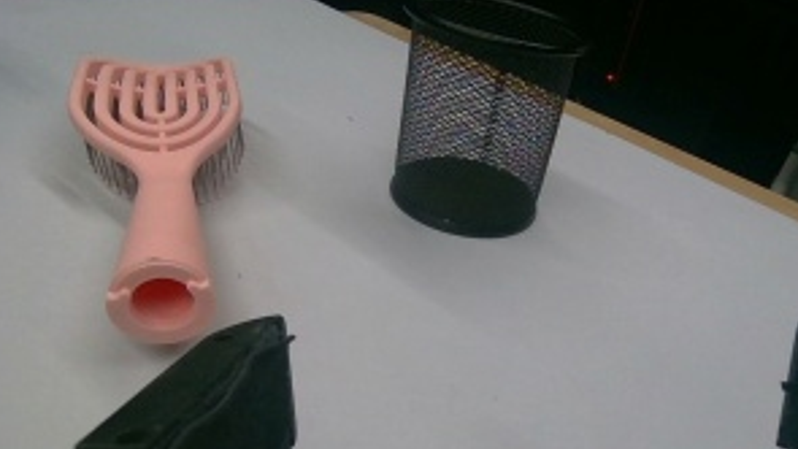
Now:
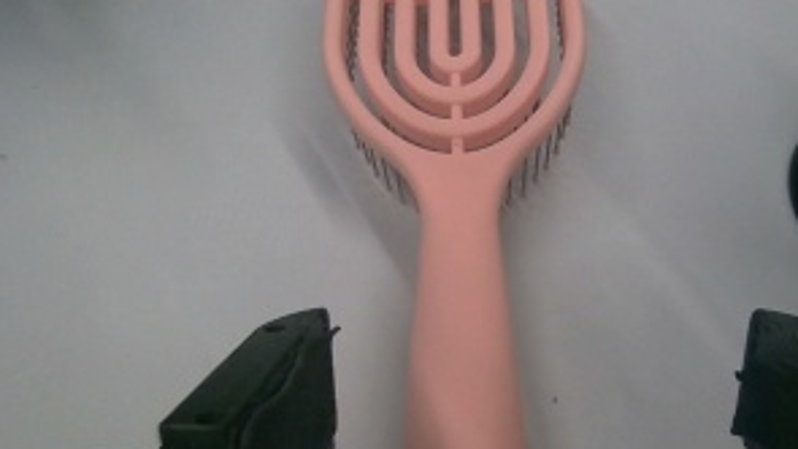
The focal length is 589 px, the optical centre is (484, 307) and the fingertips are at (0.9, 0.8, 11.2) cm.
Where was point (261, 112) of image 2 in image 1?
[19, 166]
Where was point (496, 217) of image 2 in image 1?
[190, 183]
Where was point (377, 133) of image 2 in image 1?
[108, 144]
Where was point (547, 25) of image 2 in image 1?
[218, 101]
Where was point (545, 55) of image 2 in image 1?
[217, 109]
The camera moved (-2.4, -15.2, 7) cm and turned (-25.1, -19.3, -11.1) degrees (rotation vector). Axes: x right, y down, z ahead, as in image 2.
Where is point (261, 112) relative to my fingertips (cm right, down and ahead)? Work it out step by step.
Match in image 1: (19, 166)
Lens distortion: small
With the camera's turn undone = (19, 166) rotated by (25.1, 19.3, 11.1) degrees = (273, -179)
Disparity in y = -179 - 112 = -291 px
Pixels from centre = -179 - 307 = -486 px
Depth = (focal length * move down - pixels from centre * move ahead) / disparity = (589 * (-15.2) - (-486) * 7) / (-291) = (-8952.8 - (-3402)) / (-291) = -5550.8 / (-291) = 19.1 cm
Right of the camera = (x - centre x) * depth / focal length = (261 - 484) * 19.1 / 589 = -7.2 cm
Down from the camera = (y - centre y) * depth / focal length = (112 - 307) * 19.1 / 589 = -6.3 cm
Offset = (right, down, depth) - fingertips = (-7.2, -6.3, 19.1) - (0.9, 0.8, 11.2) = (-8.1, -7.1, 7.9) cm
Would closing now pinch that exact spot? no
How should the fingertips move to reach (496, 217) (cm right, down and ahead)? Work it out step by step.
Match in image 1: (190, 183)
Lens distortion: small
With the camera's turn undone = (190, 183) rotated by (25.1, 19.3, 11.1) degrees = (431, -150)
Disparity in y = -150 - 217 = -367 px
Pixels from centre = -150 - 307 = -457 px
Depth = (focal length * move down - pixels from centre * move ahead) / disparity = (589 * (-15.2) - (-457) * 7) / (-367) = (-8952.8 - (-3199)) / (-367) = -5753.8 / (-367) = 15.7 cm
Right of the camera = (x - centre x) * depth / focal length = (496 - 484) * 15.7 / 589 = 0.3 cm
Down from the camera = (y - centre y) * depth / focal length = (217 - 307) * 15.7 / 589 = -2.4 cm
Offset = (right, down, depth) - fingertips = (0.3, -2.4, 15.7) - (0.9, 0.8, 11.2) = (-0.6, -3.2, 4.5) cm
Would closing now pinch that exact spot? no
